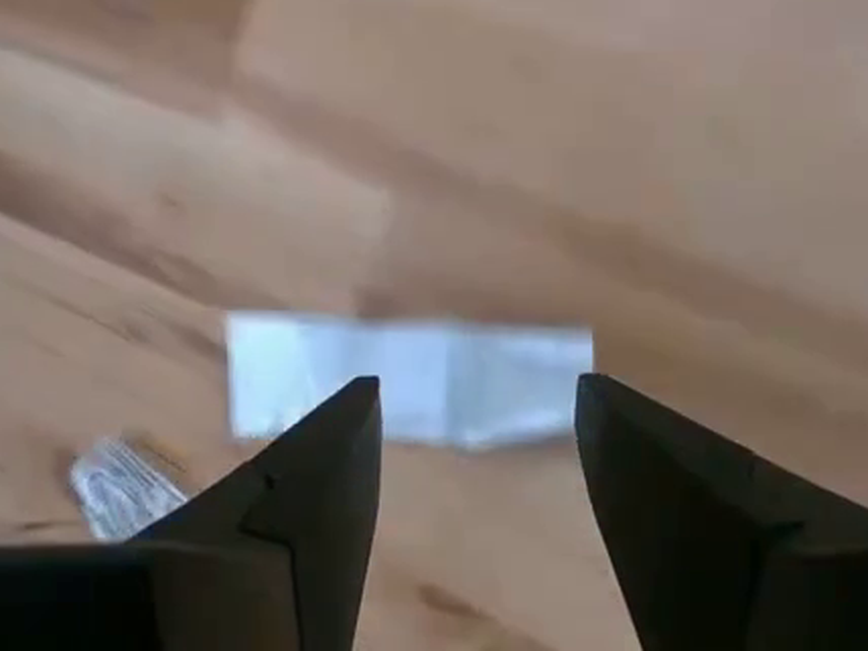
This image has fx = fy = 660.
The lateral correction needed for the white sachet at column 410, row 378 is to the left.
